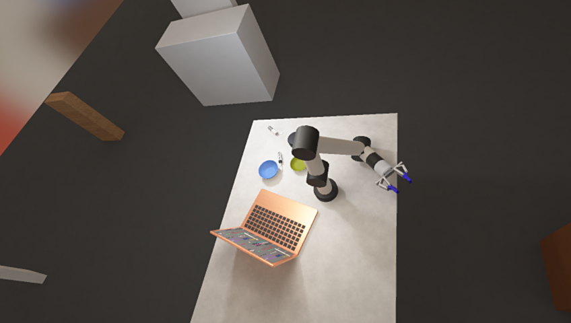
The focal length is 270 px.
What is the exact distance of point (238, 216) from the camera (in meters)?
1.250

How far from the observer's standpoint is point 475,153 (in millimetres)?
1644

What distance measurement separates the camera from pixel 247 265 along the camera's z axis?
1.118 meters

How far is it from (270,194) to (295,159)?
209mm

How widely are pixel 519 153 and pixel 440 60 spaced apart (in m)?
0.910

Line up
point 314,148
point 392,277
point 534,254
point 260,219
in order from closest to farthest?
point 314,148
point 392,277
point 260,219
point 534,254

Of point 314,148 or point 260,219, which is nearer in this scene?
point 314,148

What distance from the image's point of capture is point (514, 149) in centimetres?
158.6

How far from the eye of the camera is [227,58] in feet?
6.966

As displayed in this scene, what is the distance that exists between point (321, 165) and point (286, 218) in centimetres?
32.8

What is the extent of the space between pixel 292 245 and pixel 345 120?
25.61 inches

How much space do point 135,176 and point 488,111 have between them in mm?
2880

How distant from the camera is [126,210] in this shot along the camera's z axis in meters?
2.359

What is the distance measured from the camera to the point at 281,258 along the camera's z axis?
0.983 meters

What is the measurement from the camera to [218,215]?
2.022 metres

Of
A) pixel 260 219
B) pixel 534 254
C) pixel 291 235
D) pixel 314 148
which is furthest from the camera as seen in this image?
pixel 534 254

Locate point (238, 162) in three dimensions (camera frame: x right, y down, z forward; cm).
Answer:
(-39.1, 0.8, 222.4)

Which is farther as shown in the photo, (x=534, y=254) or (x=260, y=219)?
(x=534, y=254)

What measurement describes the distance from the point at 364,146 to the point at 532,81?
149.7cm

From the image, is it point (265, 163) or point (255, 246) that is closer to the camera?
point (255, 246)

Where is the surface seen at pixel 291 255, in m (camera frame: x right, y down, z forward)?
(0.025, 0.361, 1.037)

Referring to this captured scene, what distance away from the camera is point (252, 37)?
2.101 m

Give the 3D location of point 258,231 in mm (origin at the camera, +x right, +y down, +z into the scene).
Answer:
(-118, 301, 1166)
